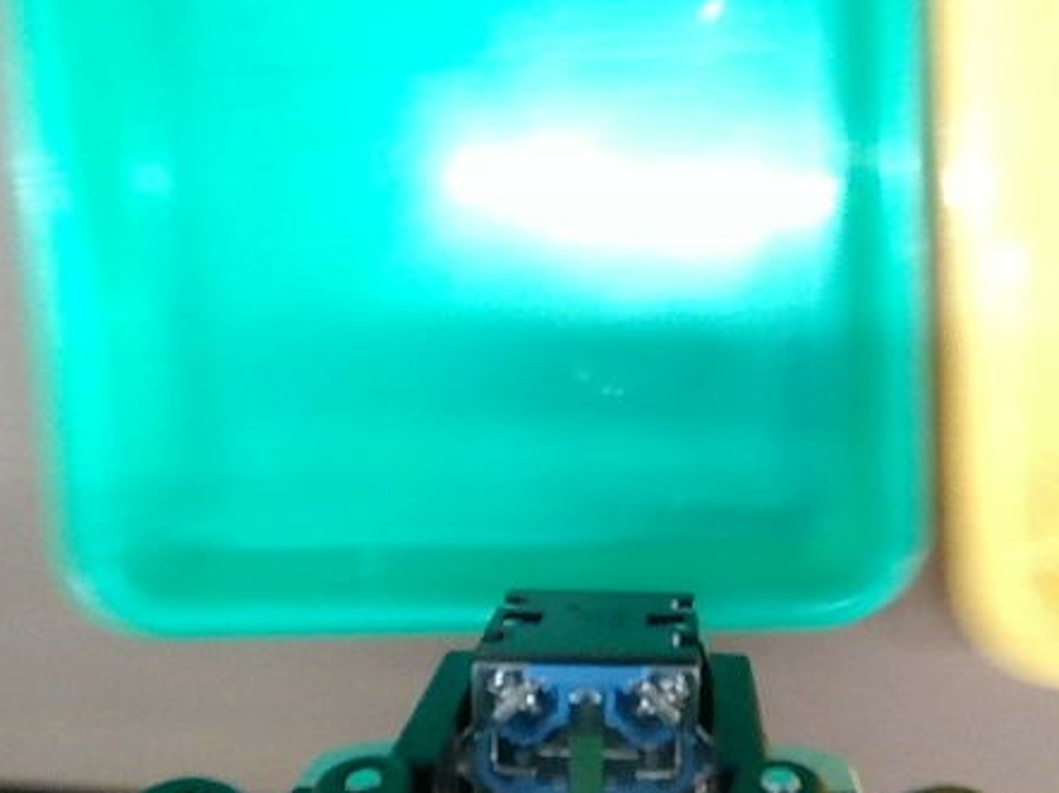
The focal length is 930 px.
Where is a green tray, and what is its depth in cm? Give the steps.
Position in the image: (468, 135)
Opposite edges: (21, 216), (922, 202)
Span in the image = √((922 − 21)² + (216 − 202)²) = 901 px
Real span ≈ 25.3 cm
Distance = focal length × real span ÷ span in the image = 930 × 25.3 ÷ 901 = 26.1 cm
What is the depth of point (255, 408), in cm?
28.8
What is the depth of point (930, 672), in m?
0.29
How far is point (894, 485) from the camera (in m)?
0.27
